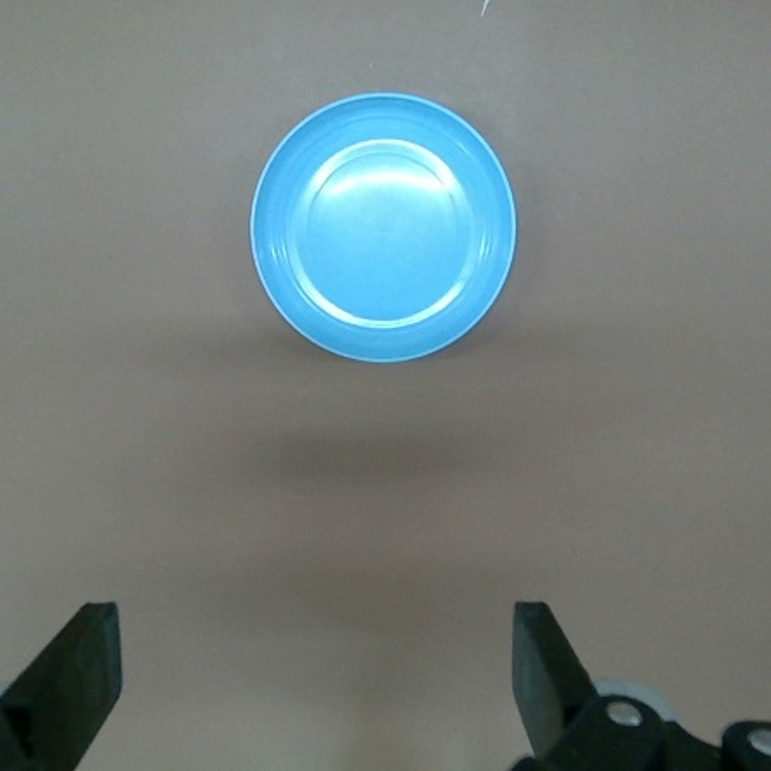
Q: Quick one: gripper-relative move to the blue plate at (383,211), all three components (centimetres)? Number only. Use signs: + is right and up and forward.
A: [2.7, 14.8, 36.3]
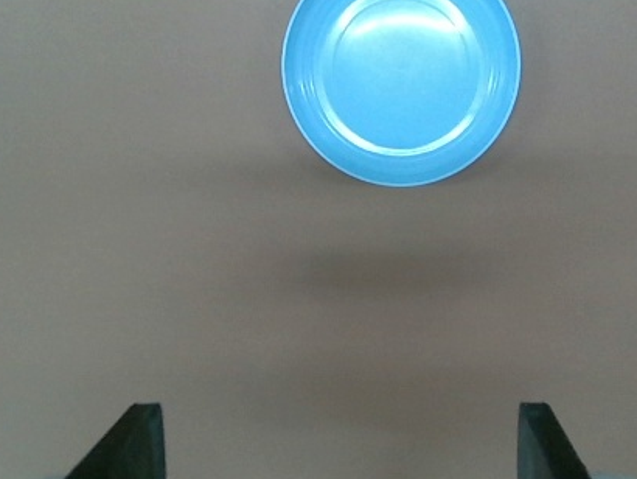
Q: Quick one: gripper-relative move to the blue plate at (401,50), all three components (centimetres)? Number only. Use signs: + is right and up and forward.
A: [2.7, 14.8, 36.3]
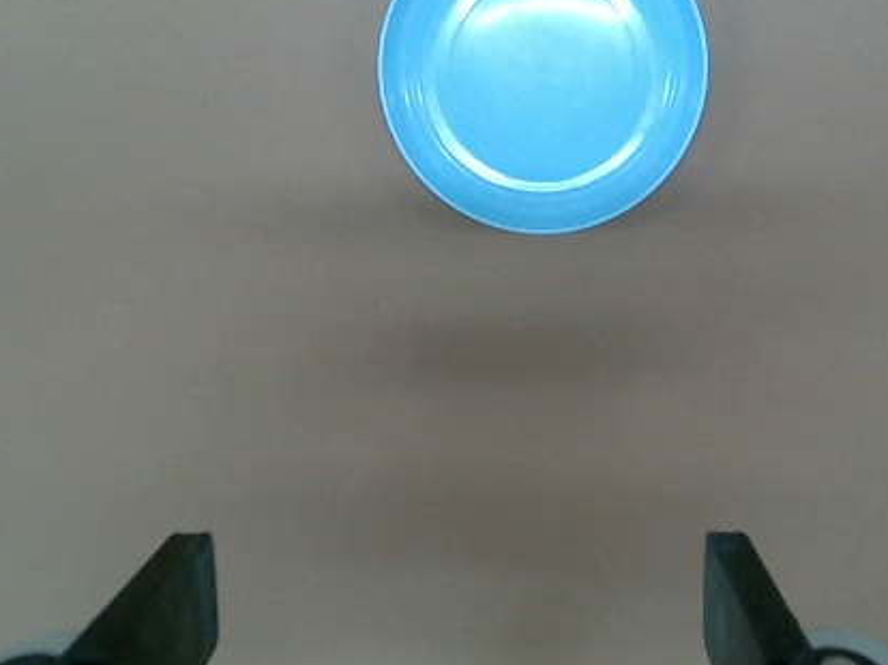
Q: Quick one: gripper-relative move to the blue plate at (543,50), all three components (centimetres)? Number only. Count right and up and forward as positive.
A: [2.7, 14.6, 36.4]
